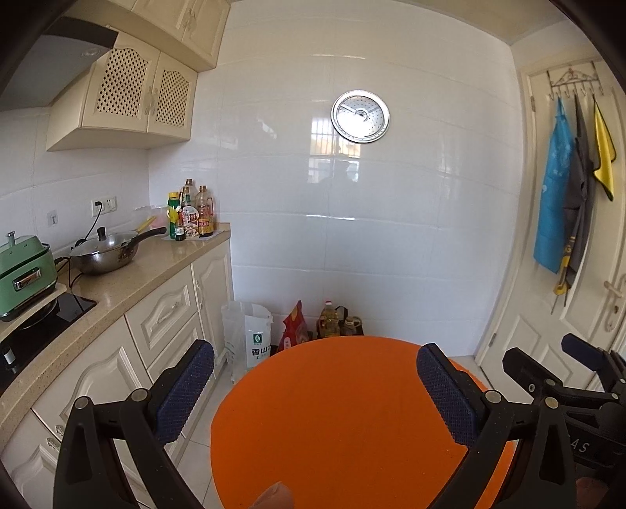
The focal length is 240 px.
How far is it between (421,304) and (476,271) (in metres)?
0.427

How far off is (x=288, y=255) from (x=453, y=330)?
1.239 meters

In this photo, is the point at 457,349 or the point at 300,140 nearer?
the point at 300,140

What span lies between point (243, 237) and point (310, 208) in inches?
15.36

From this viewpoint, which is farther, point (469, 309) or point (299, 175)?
point (469, 309)

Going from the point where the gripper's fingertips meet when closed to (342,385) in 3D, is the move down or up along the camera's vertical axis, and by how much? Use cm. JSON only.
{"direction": "down", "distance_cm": 17.0}

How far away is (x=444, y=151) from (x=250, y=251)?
1.192 meters

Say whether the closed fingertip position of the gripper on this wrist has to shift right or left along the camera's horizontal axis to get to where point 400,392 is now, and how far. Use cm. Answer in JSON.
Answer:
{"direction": "right", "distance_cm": 15.0}

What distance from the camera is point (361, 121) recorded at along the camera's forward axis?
3.440ft

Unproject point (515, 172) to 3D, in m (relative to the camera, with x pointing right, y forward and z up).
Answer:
(1.235, 1.060, 0.592)

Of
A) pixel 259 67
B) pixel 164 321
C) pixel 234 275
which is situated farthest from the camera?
pixel 234 275

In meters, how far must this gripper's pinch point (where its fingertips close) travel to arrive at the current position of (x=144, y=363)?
0.694

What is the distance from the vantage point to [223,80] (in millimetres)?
945

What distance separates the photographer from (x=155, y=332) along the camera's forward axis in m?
0.621

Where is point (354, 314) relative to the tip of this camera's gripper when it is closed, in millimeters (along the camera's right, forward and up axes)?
(236, 1332, -239)

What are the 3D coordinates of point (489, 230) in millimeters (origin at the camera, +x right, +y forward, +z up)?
(1064, 1228, 237)

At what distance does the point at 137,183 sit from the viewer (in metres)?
1.013

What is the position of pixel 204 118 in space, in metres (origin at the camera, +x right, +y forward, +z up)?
(-0.582, 1.026, 0.787)

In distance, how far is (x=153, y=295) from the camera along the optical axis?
614 millimetres

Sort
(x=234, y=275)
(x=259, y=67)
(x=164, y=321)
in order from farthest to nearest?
1. (x=234, y=275)
2. (x=259, y=67)
3. (x=164, y=321)

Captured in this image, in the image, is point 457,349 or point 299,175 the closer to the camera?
point 299,175

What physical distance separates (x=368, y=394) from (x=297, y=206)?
1.014 m

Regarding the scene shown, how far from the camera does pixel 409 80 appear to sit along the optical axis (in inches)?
36.89

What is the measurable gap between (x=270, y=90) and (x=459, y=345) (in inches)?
79.01

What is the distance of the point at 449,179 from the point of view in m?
1.136

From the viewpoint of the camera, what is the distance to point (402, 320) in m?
1.479

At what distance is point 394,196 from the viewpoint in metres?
1.192
